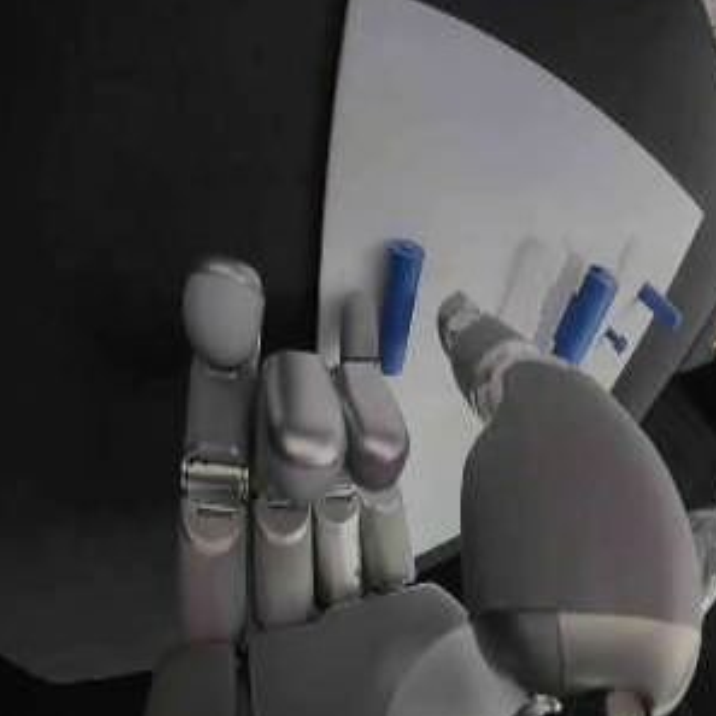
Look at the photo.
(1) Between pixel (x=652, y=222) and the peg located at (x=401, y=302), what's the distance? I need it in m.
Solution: 0.229
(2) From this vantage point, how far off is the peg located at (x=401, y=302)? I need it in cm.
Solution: 13.4
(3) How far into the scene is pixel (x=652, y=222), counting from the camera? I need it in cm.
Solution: 18.2
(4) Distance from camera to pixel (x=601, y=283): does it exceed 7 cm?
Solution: yes
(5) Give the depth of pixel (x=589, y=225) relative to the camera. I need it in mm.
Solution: 162
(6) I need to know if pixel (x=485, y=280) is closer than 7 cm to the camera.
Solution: no
